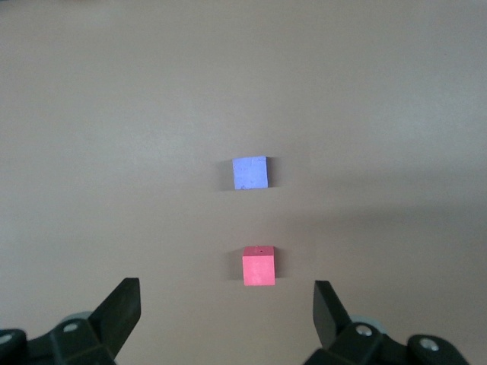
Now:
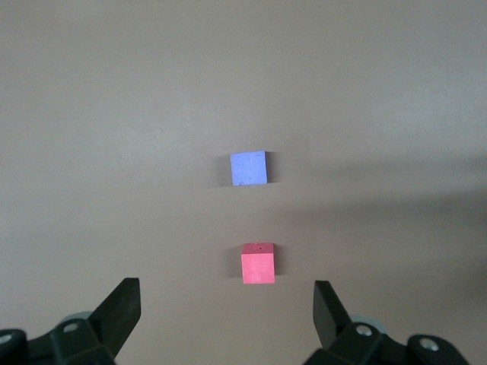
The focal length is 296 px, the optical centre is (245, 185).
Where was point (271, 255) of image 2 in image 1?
[271, 257]
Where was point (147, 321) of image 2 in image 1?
[148, 322]
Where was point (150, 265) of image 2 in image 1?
[153, 267]
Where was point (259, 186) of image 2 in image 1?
[260, 190]
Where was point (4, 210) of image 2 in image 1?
[11, 212]
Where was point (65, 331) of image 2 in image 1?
on the gripper
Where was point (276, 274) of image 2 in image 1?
[277, 276]
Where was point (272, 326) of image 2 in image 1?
[272, 328]
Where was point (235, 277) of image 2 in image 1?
[236, 279]
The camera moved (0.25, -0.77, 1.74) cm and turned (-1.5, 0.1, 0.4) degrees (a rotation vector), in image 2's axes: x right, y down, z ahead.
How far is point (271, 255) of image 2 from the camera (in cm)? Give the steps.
Same point in image 1: (271, 257)
Lens distortion: small
Without the rotation = (271, 257) rotated by (1.5, -0.1, -0.4) degrees = (271, 249)
Parallax in y = 249 - 255 = -6 px, too small to triangulate
Estimated depth ≈ 54.9 cm
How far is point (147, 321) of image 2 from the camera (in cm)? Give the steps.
Same point in image 1: (148, 322)
Lens distortion: small
Without the rotation = (148, 322) rotated by (1.5, -0.1, -0.4) degrees = (149, 313)
Parallax in y = 313 - 321 = -8 px, too small to triangulate
Estimated depth ≈ 65.0 cm
